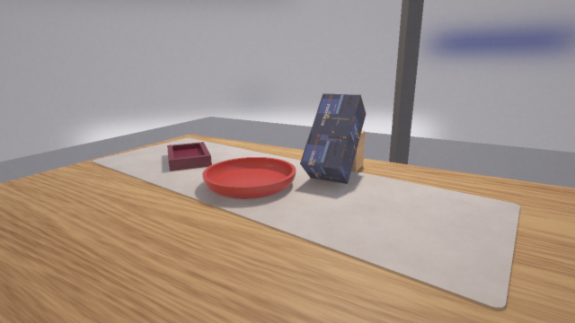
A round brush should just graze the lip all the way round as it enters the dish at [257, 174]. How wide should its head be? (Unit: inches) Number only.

5

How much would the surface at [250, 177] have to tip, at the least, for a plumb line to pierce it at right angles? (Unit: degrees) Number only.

0

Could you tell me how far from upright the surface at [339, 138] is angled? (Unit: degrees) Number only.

43

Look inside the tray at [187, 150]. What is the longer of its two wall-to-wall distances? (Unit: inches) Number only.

3

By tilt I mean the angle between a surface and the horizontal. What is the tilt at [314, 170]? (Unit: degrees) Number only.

44

